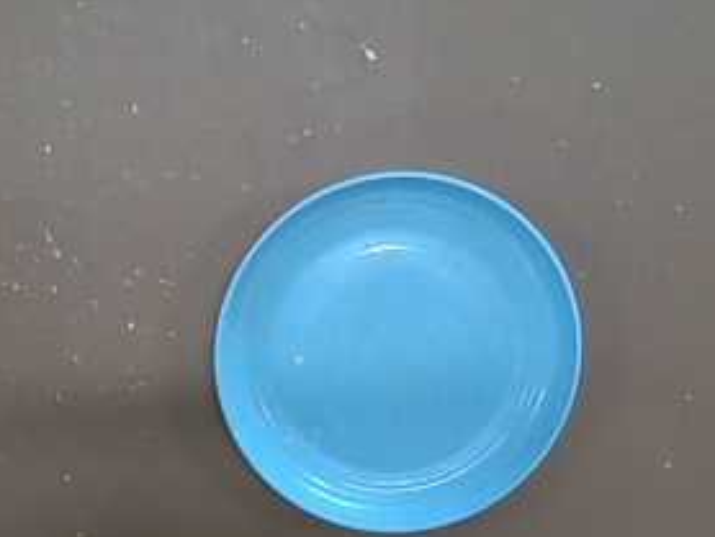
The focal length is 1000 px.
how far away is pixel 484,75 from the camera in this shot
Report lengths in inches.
Close to 22.1in.
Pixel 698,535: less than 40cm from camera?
No.
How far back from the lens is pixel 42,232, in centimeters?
Maybe 53.9cm.
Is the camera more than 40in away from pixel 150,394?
No.
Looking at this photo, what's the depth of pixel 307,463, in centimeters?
55.4cm.
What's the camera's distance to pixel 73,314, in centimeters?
54.4cm or so.
